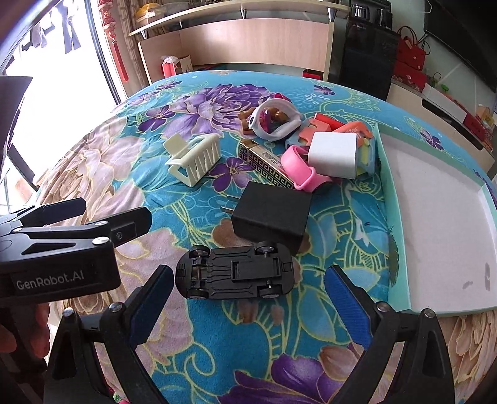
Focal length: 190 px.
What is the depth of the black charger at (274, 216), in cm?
13.2
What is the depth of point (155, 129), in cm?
25.3
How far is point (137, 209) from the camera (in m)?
0.110
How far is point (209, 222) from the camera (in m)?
0.153
